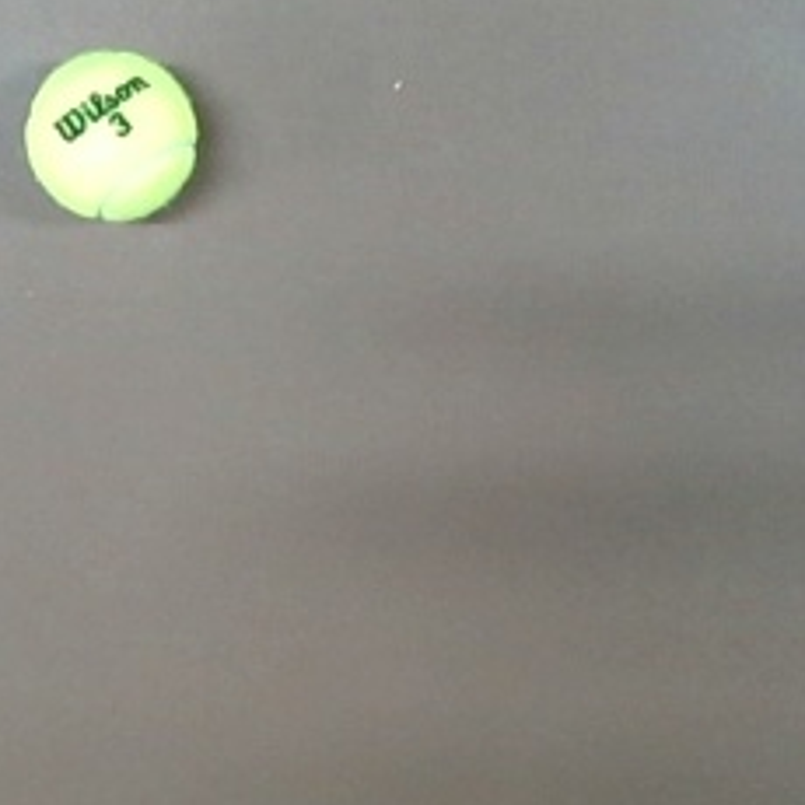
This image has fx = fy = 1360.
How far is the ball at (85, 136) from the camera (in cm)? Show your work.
True size ≈ 7.0 cm
Endpoints: (22, 136), (201, 136)
Size in pixels = 201 - 22 = 179 px
Depth = focal length × true size / size in pixels = 1360 × 7.0 / 179 = 53.2 cm
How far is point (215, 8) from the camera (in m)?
0.577
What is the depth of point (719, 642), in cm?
62.7
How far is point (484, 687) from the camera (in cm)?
62.8
